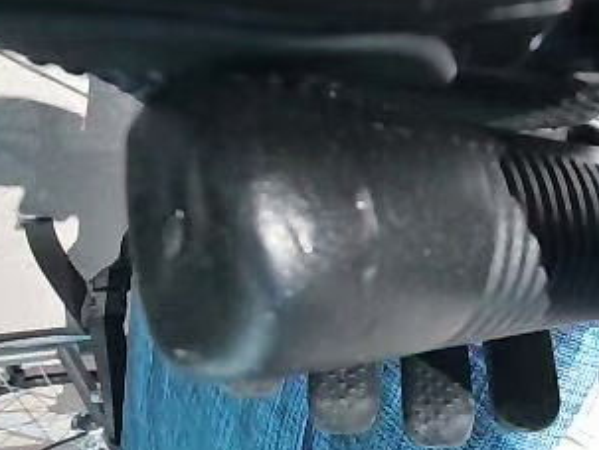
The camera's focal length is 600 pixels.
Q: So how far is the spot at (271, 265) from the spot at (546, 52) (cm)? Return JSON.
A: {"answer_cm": 3.7}
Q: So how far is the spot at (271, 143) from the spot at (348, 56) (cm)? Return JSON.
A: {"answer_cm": 1.2}
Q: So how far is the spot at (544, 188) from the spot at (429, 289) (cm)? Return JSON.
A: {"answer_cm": 2.1}
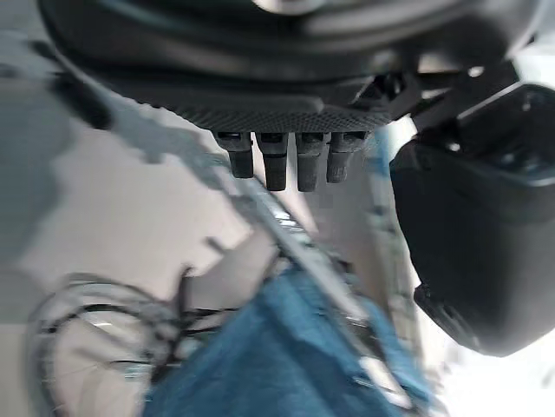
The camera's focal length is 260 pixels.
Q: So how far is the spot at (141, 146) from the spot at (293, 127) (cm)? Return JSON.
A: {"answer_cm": 68.5}
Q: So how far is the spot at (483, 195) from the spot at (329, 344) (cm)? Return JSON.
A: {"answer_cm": 37.9}
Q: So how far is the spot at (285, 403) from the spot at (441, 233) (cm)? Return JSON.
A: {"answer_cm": 34.8}
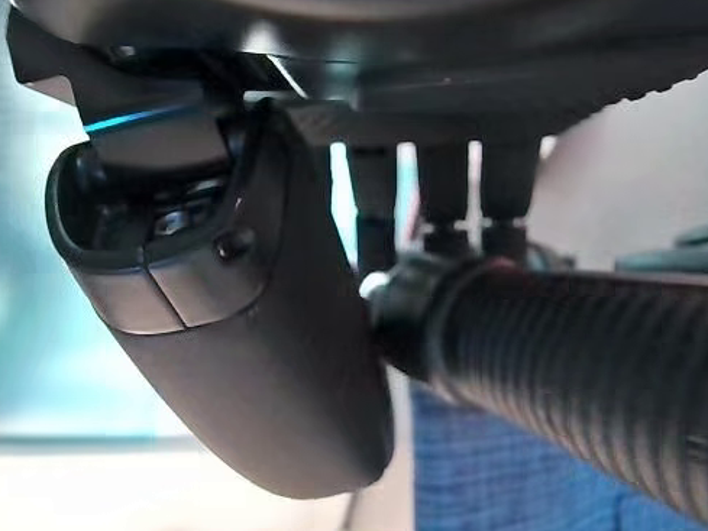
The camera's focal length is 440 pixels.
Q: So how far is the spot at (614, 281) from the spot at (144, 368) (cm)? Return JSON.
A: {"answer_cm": 7.0}
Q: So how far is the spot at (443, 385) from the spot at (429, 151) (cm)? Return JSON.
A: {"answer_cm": 5.8}
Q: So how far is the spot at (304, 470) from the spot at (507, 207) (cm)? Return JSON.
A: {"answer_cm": 8.6}
